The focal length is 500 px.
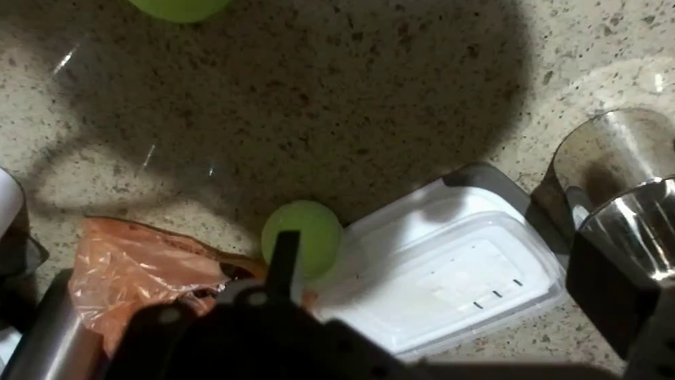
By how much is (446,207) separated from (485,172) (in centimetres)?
4.3

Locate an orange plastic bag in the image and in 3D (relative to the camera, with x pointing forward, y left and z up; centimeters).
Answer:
(134, 257), at (39.4, 16.1, -5.4)

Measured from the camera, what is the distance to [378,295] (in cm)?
49.3

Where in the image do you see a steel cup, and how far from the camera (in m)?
[668, 224], 0.340 m

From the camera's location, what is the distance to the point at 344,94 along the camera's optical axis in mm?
346

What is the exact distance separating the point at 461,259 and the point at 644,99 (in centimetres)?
19.5

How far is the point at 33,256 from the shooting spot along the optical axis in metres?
0.451

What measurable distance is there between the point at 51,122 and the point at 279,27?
0.187 metres

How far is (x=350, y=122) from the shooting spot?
362mm

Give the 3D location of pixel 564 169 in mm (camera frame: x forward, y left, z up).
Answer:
(363, -167, 15)

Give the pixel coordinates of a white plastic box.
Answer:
(437, 272)

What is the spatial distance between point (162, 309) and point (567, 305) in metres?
0.443

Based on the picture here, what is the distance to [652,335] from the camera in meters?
0.094

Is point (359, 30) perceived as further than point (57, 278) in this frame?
No

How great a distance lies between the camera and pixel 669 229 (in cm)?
33.9

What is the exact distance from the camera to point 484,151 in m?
0.377

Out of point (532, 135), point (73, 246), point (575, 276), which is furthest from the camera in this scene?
point (73, 246)

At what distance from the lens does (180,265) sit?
40.5cm

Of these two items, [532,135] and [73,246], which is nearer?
[532,135]

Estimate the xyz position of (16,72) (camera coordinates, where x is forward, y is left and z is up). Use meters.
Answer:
(0.336, 0.216, 0.079)
